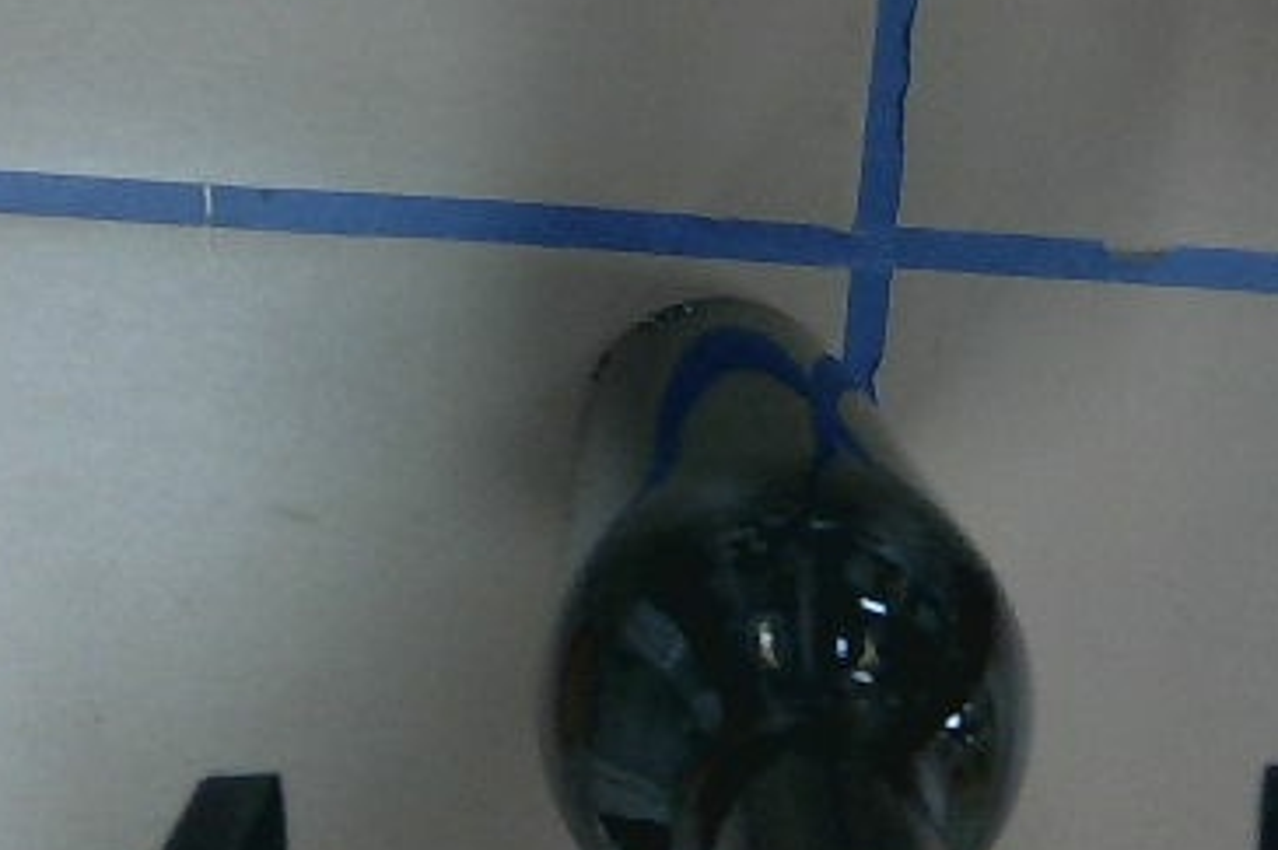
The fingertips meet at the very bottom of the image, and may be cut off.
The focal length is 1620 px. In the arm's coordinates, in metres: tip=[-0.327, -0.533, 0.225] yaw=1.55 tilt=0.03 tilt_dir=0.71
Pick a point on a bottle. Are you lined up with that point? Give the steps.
Bottle: pixel (786, 711)
Going straight down, the gripper lands at: (721, 607)
Offset right in the picture ≈ 0.007 m
Offset up in the picture ≈ -0.010 m
Picture right, in the arm's axes = (cos(yaw), sin(yaw)) = (cos(1.55), sin(1.55)) = (0.021, 1.000)
Picture up, in the arm's axes = (-sin(yaw), cos(yaw)) = (-1.000, 0.021)
Move = offset right · picture right + offset up · picture up = 0.007 · (0.021, 1.000) + (-0.010) · (-1.000, 0.021) = (0.010, 0.007) m
New position = tip + move = (-0.327, -0.533) + (0.010, 0.007) = (-0.317, -0.526) m
Distance to move = √(0.010² + 0.007²) = 0.012 m
Lined up (within 0.02 m)? 0.012 < 0.02, so yes
